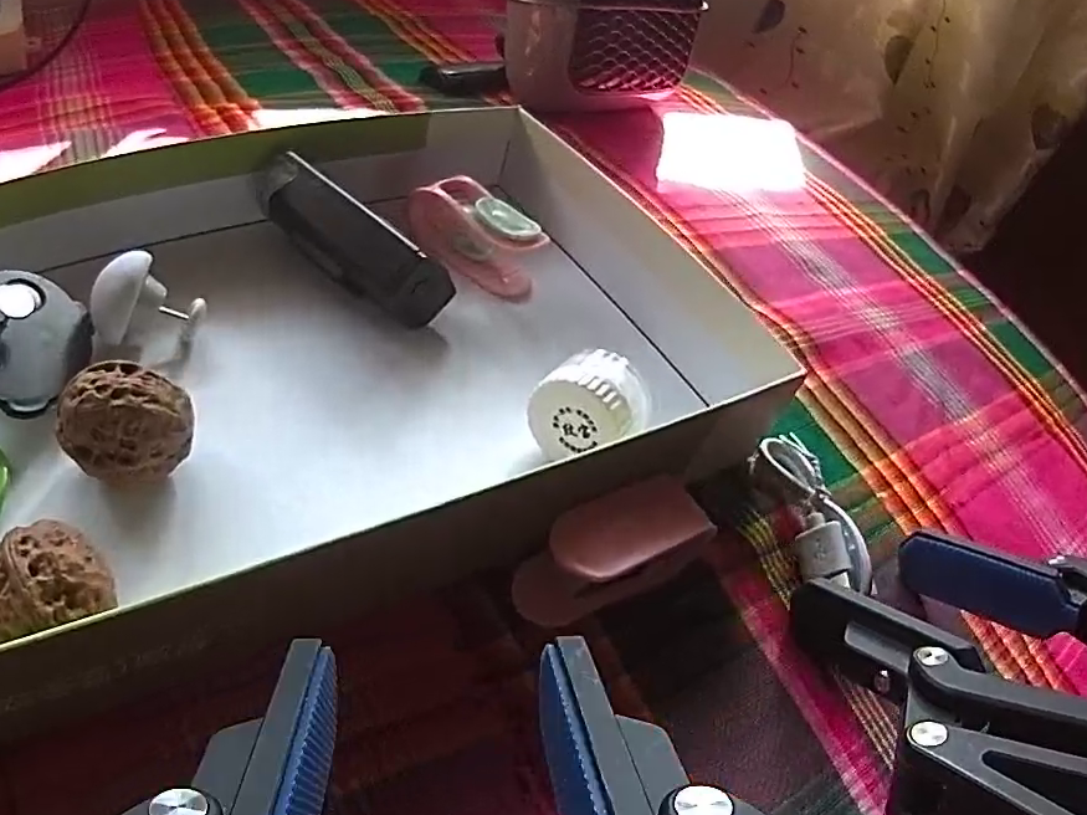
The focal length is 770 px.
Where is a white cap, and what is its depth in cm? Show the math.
Location: (591, 411)
Edge pixels: (527, 423), (644, 381)
Apparent size = √((644 − 527)² + (423 − 381)²) = 124 px
Actual size ≈ 3.1 cm
Depth = focal length × actual size / apparent size = 770 × 3.1 / 124 = 19.2 cm
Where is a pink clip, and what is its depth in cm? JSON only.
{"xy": [478, 232], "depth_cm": 22.6}
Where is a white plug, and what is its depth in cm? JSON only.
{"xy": [128, 292], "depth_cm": 18.0}
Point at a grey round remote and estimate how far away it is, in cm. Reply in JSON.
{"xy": [15, 328], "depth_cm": 16.7}
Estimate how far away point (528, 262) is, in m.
0.250
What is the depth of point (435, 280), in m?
0.206
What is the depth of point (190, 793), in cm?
8.0
